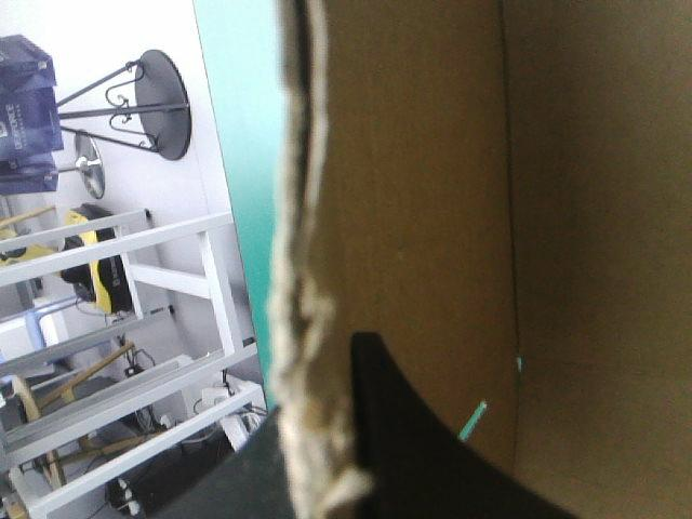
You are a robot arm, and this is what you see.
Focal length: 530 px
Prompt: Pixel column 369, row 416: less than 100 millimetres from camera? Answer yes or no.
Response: Yes.

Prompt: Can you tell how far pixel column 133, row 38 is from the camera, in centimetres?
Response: Roughly 255.3 centimetres.

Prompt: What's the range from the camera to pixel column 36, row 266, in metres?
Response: Roughly 1.718 metres.

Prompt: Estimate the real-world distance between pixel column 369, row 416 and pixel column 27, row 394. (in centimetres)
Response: Roughly 375.2 centimetres.

